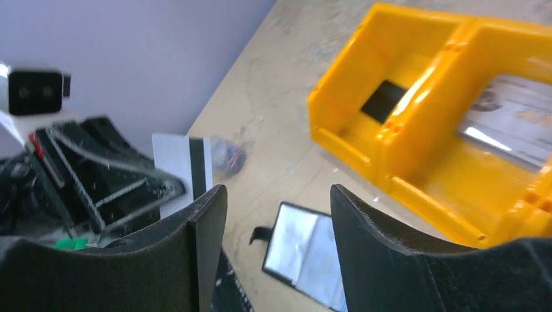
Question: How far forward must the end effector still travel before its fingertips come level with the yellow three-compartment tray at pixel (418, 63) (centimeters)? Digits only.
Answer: 23.2

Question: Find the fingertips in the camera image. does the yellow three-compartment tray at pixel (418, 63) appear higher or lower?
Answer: higher

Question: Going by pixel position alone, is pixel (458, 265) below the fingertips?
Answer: yes

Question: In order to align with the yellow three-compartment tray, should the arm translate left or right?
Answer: right

